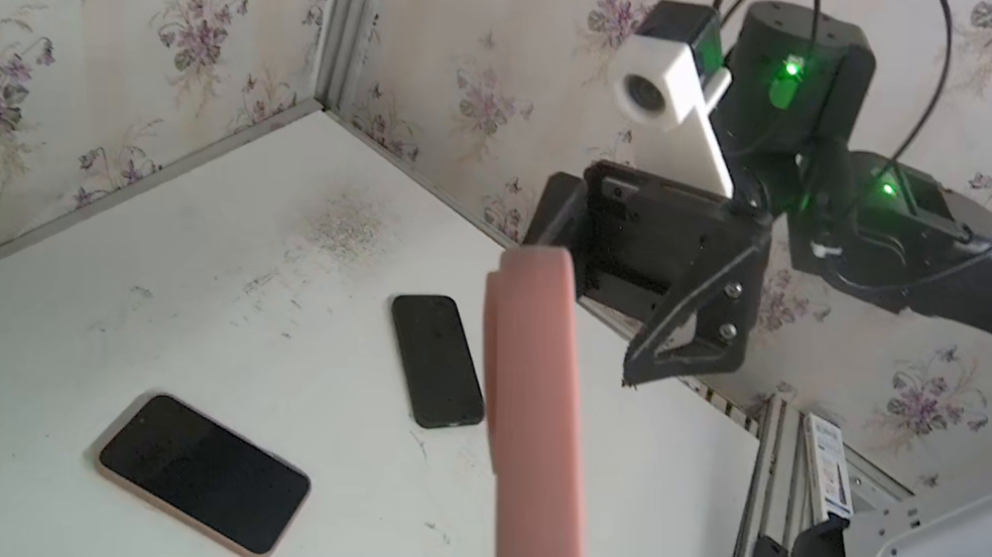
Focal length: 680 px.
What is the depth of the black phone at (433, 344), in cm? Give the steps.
Actual span ≈ 14.6 cm
Endpoints: (423, 295), (452, 425)
Span in the image = √((452 − 423)² + (425 − 295)²) = 133 px
Depth = focal length × actual span / span in the image = 680 × 14.6 / 133 = 74.6 cm
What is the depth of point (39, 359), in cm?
55.2
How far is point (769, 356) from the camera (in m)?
0.910
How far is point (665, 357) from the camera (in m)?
0.326
